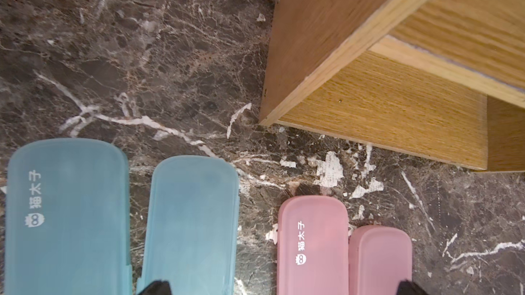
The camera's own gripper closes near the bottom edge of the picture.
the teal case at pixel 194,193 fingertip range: 145 mm
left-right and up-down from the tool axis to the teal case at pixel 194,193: left: 78 mm; down: 38 mm
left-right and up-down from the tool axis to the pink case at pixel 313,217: right: 31 mm; down: 76 mm
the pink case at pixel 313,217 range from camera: 247 mm
